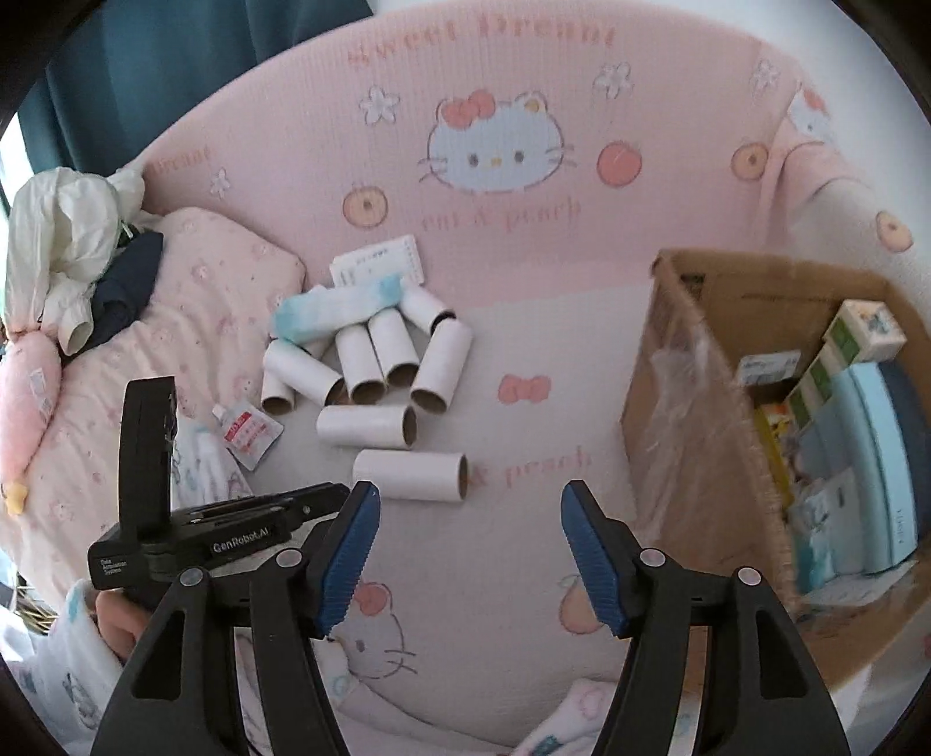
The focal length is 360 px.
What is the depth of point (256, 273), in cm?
46.0
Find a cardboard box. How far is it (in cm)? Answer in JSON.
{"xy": [719, 308], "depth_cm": 21.7}
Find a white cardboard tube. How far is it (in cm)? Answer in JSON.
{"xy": [422, 476], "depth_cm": 30.2}
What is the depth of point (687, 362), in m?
0.163
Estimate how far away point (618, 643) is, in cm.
21.7
